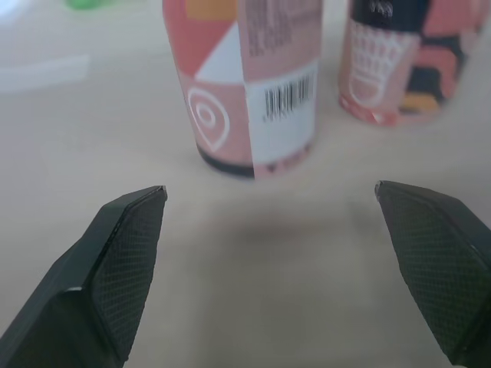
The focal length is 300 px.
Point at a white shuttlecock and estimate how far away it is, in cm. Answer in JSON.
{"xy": [377, 49], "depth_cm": 14.6}
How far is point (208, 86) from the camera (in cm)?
12.3
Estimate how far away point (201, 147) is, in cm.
15.4
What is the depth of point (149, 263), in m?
0.09
